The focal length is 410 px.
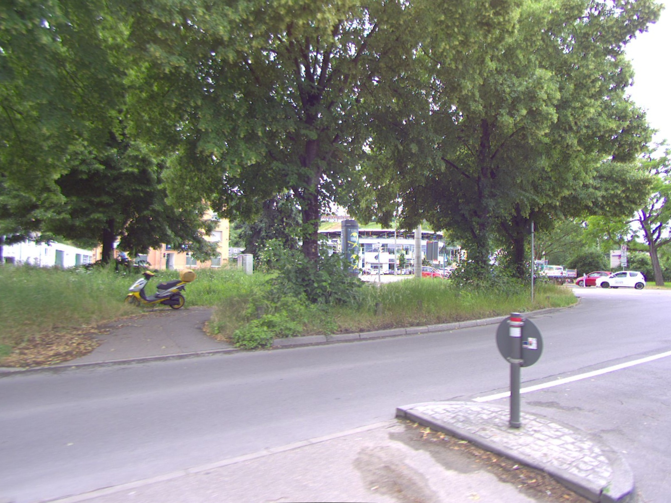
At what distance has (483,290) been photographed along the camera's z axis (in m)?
13.6

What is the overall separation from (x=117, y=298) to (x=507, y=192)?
44.6 feet

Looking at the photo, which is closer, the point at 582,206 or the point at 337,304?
the point at 337,304

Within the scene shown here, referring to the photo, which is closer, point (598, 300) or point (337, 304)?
point (337, 304)

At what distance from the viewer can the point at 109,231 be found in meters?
20.5

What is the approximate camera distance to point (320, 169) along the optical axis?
11030mm

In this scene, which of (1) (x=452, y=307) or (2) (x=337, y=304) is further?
(1) (x=452, y=307)

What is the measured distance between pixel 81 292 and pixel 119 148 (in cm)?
913

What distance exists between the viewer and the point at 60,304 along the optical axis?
8.83 m

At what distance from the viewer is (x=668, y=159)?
39646mm

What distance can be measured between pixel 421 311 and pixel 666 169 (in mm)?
48473

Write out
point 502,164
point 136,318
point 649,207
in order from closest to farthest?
point 136,318 < point 502,164 < point 649,207

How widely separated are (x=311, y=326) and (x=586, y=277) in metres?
39.2

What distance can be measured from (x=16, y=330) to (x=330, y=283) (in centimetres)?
648

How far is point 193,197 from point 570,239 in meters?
59.7

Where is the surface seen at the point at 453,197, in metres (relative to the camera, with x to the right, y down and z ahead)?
(4.76, -2.07, 16.69)

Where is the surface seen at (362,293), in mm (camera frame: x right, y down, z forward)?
(696, 1039, 10669)

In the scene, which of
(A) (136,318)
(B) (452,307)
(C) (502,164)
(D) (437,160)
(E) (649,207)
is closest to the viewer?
(A) (136,318)

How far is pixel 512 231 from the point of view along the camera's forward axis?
23.5 m

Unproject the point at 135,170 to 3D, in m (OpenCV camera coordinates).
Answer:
(-8.33, -3.25, 17.05)

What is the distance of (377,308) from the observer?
391 inches

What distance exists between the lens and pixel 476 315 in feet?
37.5

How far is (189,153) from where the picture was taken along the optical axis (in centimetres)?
1034
